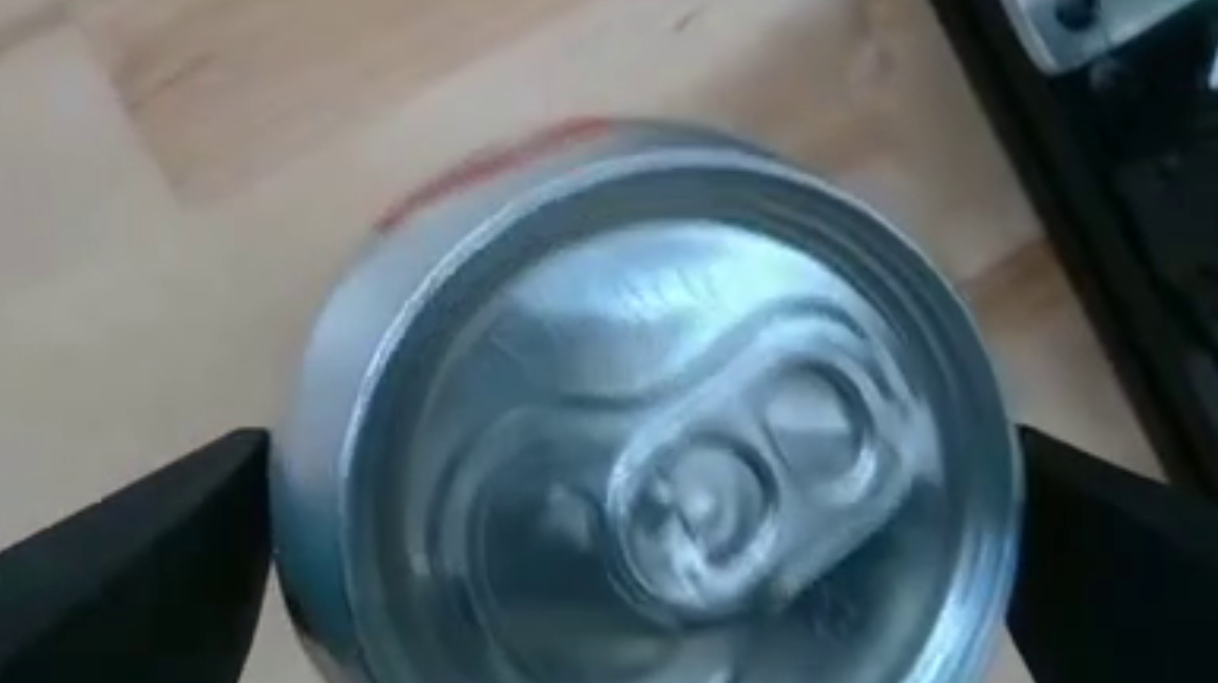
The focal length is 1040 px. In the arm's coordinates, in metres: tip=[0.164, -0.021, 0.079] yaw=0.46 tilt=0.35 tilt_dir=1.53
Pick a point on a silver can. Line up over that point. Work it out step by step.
Silver can: at (643, 472)
Going straight down, the gripper lands at: (651, 489)
Error right in the picture ≈ -0.007 m
Error up in the picture ≈ 0.006 m
Picture right, in the arm's axes = (cos(yaw), sin(yaw)) = (cos(0.46), sin(0.46)) = (0.896, 0.444)
Picture up, in the arm's axes = (-sin(yaw), cos(yaw)) = (-0.444, 0.896)
Move = error right × picture right + error up × picture up = -0.007 × (0.896, 0.444) + 0.006 × (-0.444, 0.896) = (-0.009, 0.002) m
New position = tip + move = (0.164, -0.021) + (-0.009, 0.002) = (0.155, -0.019) m
Distance to move = √((-0.009)² + 0.002²) = 0.009 m
Already lined up (within 0.02 m)? 0.009 < 0.02, so yes
